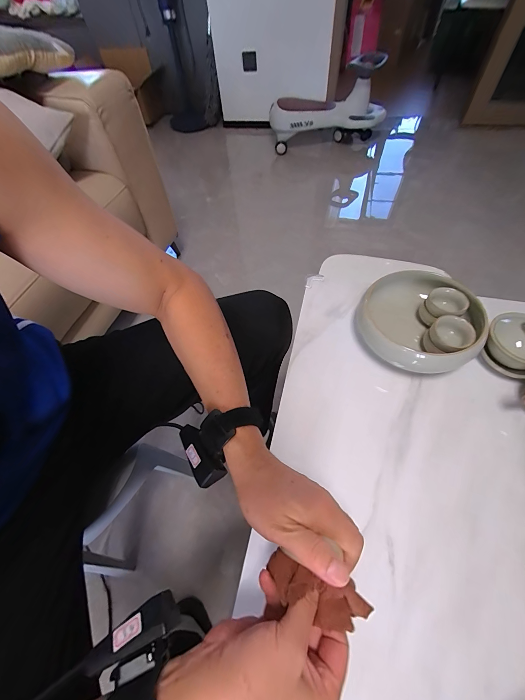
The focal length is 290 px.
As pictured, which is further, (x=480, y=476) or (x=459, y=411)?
(x=459, y=411)

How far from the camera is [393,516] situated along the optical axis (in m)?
0.370

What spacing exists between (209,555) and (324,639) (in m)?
0.504

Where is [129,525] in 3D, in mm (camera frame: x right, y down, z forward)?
(-340, 449, 733)

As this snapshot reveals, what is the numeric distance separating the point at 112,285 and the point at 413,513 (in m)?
0.452

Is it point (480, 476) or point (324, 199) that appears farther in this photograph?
point (324, 199)

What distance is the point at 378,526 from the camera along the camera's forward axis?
0.366 meters

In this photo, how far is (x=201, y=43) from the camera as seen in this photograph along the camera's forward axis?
4.743 ft

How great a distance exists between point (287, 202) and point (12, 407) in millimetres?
1620

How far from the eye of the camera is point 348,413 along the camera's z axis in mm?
456

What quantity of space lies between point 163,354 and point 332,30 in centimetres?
148.2

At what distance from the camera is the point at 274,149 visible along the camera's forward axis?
151.5 cm

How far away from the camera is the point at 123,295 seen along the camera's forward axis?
0.309 metres

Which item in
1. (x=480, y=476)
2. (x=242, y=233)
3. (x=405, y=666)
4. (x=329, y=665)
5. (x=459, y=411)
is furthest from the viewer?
(x=242, y=233)

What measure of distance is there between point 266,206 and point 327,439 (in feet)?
5.264

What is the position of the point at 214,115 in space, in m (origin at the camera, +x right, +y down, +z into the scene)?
(-0.284, -1.371, 1.676)

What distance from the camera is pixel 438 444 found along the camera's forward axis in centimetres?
41.5

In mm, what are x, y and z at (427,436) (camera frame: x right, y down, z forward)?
(243, 127, 422)

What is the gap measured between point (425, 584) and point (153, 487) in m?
0.633

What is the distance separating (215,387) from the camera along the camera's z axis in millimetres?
323

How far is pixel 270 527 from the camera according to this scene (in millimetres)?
260

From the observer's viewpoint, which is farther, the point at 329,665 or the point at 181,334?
the point at 181,334

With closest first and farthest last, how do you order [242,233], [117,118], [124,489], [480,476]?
[480,476]
[124,489]
[117,118]
[242,233]
